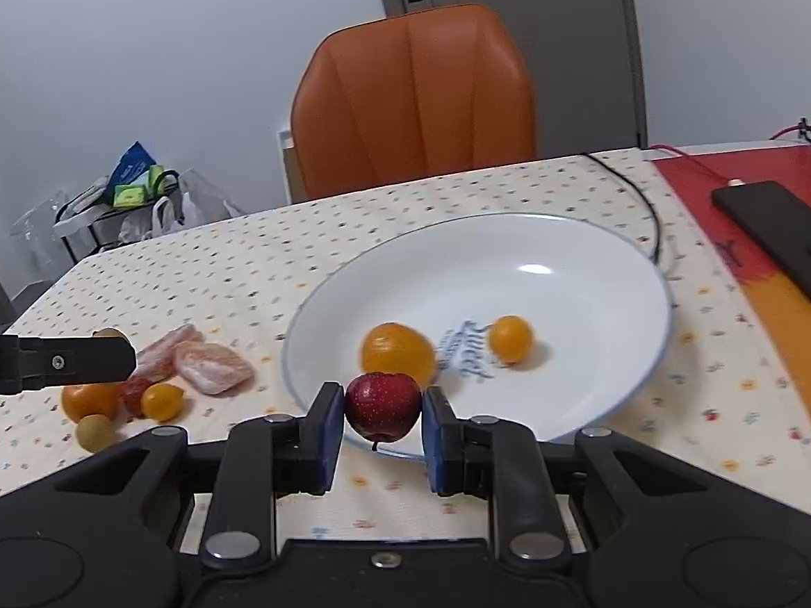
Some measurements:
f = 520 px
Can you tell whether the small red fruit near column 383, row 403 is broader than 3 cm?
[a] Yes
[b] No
[b] No
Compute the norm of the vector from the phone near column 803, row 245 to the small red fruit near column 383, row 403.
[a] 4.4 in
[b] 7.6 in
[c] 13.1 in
[c] 13.1 in
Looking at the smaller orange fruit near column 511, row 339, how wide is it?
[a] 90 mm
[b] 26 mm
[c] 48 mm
[b] 26 mm
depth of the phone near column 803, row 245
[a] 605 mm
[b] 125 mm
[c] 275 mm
[c] 275 mm
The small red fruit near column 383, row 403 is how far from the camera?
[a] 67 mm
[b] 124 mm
[b] 124 mm
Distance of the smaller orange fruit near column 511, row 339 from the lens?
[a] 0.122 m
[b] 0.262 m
[b] 0.262 m
